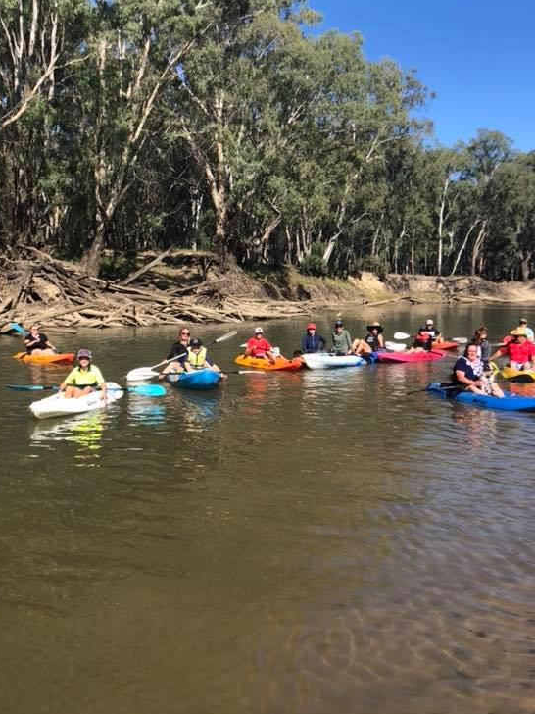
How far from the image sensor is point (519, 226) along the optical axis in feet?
253

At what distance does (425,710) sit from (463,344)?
24.6 m

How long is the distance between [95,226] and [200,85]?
9.97 metres

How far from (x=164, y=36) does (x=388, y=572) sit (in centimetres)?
3571

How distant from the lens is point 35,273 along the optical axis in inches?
1412

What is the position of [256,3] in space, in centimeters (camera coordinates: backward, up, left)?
(-4039, 2060, 66)

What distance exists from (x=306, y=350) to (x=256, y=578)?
15702 millimetres

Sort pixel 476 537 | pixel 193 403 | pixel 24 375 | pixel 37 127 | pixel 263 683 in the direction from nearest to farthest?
pixel 263 683 < pixel 476 537 < pixel 193 403 < pixel 24 375 < pixel 37 127

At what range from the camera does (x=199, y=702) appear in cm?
469

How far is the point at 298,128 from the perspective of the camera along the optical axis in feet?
160

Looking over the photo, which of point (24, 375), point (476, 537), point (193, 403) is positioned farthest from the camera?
point (24, 375)

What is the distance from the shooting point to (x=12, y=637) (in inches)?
218

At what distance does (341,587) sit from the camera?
629 centimetres

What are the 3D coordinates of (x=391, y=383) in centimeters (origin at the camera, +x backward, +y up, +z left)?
(-1839, -70, -326)

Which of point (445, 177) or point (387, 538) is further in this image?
point (445, 177)

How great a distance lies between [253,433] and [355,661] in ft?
24.4

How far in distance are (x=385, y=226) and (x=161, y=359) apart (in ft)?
174

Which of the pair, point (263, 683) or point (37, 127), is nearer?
point (263, 683)

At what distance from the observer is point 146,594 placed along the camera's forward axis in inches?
244

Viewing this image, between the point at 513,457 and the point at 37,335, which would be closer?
the point at 513,457

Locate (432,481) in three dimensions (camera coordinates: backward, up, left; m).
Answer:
(-9.47, -1.67, -2.23)

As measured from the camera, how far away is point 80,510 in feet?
27.4

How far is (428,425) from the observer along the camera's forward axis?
13.2 metres
